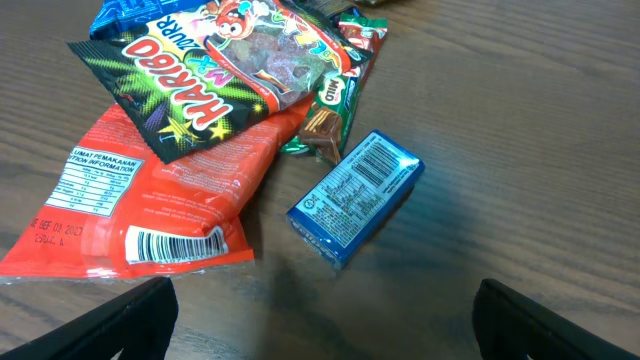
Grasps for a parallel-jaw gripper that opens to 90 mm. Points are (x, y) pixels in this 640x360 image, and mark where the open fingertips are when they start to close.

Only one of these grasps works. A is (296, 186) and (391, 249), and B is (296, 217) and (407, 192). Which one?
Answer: A

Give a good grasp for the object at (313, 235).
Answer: [[317, 171], [398, 235]]

